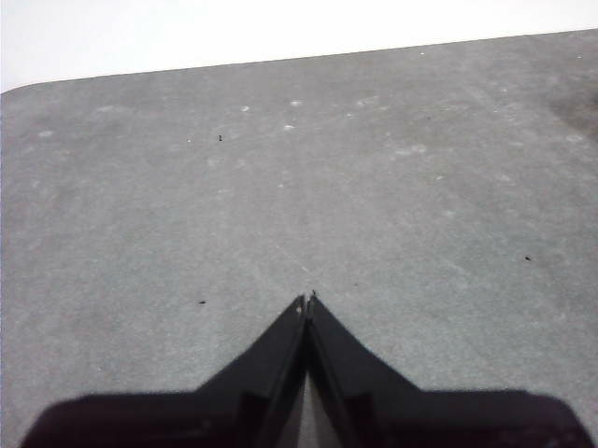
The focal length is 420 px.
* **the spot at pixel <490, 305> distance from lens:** 10.1 inches
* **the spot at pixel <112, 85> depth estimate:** 24.5 inches
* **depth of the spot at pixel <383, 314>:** 10.1 inches
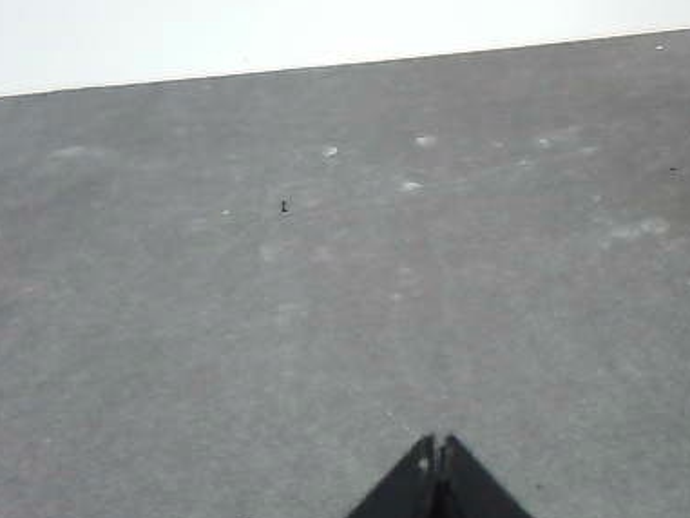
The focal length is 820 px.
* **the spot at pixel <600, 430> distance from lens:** 11.6 inches
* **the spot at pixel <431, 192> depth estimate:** 19.1 inches
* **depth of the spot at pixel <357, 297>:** 15.6 inches
